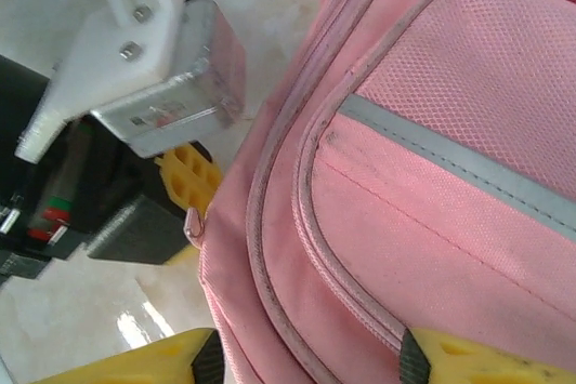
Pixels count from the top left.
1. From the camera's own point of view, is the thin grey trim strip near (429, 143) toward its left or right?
right
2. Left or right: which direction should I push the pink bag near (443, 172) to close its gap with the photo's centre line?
left
